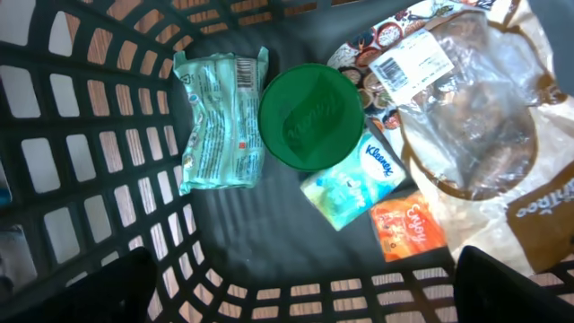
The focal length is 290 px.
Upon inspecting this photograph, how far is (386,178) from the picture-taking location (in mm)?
235

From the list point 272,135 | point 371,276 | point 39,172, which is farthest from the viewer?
point 371,276

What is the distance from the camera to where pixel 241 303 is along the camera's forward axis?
252 millimetres

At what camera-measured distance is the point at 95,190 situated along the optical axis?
0.17 m

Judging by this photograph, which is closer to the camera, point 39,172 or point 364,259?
point 39,172

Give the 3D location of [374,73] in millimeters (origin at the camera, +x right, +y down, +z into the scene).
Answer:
(67, -69, 224)

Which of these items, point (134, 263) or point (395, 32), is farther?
point (395, 32)

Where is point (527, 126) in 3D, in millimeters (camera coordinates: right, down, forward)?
(173, -25, 208)

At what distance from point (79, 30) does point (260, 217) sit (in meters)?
0.20

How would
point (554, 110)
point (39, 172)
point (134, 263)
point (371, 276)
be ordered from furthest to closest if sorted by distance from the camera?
point (371, 276) > point (554, 110) > point (39, 172) > point (134, 263)

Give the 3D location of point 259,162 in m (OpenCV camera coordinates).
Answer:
(-0.024, 0.001, 0.243)

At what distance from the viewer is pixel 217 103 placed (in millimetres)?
240

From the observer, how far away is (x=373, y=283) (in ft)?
0.83

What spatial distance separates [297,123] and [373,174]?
9.0cm

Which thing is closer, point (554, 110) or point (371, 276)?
point (554, 110)

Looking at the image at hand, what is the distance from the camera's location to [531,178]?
0.20m

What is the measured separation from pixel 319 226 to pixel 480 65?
0.18 meters

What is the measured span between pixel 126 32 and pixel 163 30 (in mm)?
30

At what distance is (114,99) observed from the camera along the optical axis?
0.19 meters

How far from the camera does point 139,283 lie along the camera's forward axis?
8.3 centimetres

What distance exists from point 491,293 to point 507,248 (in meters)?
0.18

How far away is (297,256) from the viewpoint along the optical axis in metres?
0.28
